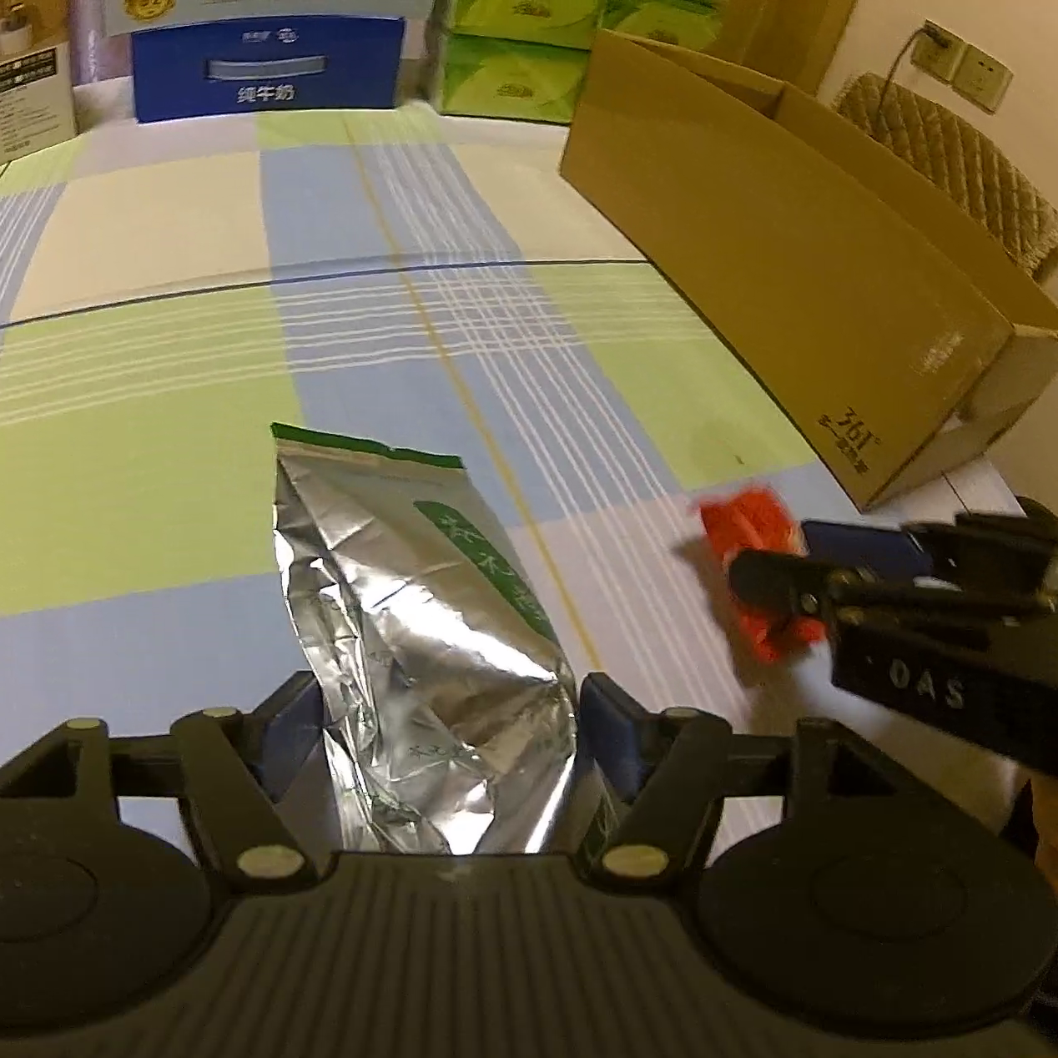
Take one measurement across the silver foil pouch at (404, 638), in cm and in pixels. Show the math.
Real size: about 5.6 cm
Edges: (309, 661), (541, 605)
Size in the image = sqrt((541 - 309)^2 + (661 - 605)^2) = 239 px
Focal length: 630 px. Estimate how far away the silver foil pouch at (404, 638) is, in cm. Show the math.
Depth = focal length * real size / size in the image = 630 * 5.6 / 239 = 14.8 cm
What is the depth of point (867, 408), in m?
0.250
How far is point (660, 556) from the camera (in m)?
0.234
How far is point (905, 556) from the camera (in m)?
0.171
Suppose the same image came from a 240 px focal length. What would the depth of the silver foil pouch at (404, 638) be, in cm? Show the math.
Depth = focal length * real size / size in the image = 240 * 5.6 / 239 = 5.6 cm
